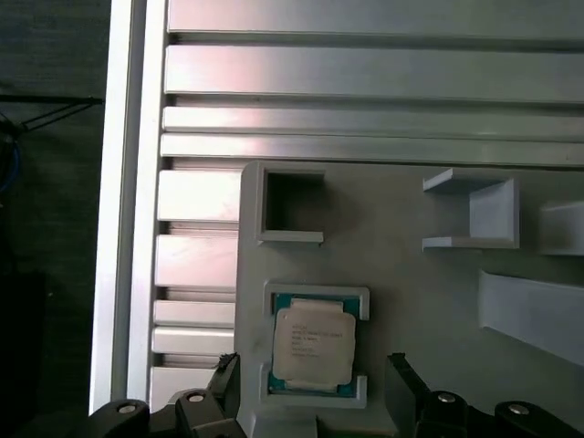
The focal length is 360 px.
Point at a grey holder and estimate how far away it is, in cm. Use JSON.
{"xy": [491, 198], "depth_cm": 18.9}
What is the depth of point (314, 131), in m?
0.22
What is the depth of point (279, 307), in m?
0.20
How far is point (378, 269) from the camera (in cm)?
21.0
